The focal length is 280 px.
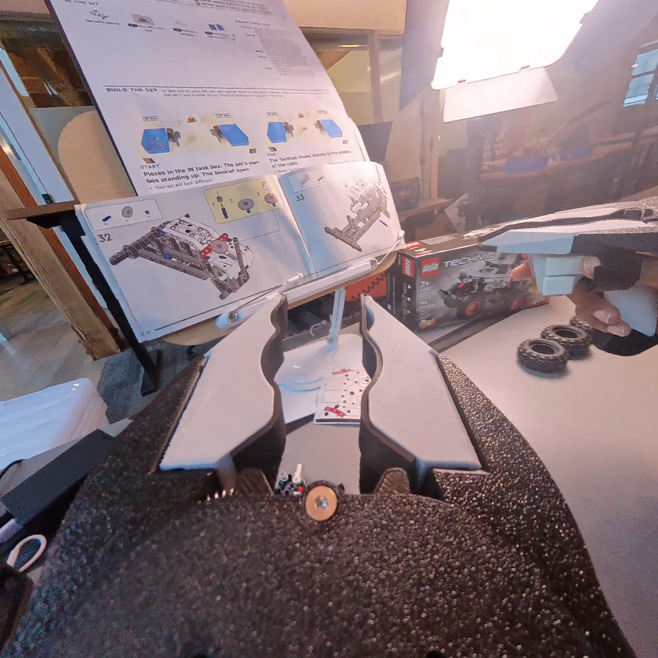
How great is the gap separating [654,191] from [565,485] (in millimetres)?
721

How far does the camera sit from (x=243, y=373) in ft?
0.286

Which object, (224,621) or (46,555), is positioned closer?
(224,621)

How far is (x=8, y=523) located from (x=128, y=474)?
0.387 m

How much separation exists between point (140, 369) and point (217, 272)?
79.54 inches

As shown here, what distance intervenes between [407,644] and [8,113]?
3952mm

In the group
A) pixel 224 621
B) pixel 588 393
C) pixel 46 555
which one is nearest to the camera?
pixel 224 621

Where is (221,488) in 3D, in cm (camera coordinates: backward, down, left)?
(-6.2, 3.6, 2.4)

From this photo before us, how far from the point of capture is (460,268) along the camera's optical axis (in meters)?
0.446

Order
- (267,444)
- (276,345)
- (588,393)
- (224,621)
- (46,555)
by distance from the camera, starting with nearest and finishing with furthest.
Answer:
(224,621), (267,444), (276,345), (46,555), (588,393)

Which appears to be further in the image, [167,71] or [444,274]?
[444,274]

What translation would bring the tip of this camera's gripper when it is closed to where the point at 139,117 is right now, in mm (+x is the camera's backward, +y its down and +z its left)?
(-116, -191, 184)

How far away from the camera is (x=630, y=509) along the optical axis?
22.4 cm

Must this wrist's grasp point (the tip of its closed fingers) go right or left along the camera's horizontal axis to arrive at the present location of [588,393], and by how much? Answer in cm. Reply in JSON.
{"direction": "right", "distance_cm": 30.9}

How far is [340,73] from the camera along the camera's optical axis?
12.203 ft

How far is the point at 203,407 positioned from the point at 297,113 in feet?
1.300

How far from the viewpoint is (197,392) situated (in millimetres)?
80

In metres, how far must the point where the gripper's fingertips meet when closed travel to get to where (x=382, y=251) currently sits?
0.253

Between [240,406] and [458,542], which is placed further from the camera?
[240,406]

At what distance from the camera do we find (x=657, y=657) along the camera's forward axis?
16.1 centimetres

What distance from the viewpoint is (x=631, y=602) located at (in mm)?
181

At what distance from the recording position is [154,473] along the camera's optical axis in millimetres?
61

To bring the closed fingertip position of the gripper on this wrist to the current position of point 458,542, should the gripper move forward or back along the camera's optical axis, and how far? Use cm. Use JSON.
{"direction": "back", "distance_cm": 10.6}

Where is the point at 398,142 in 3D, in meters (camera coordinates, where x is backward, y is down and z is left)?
(-3.381, -2.286, -0.850)

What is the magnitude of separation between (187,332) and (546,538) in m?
0.290

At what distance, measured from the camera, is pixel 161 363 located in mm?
1930

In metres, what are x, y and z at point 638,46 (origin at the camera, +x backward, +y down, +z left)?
(-3.114, -3.183, -3.496)
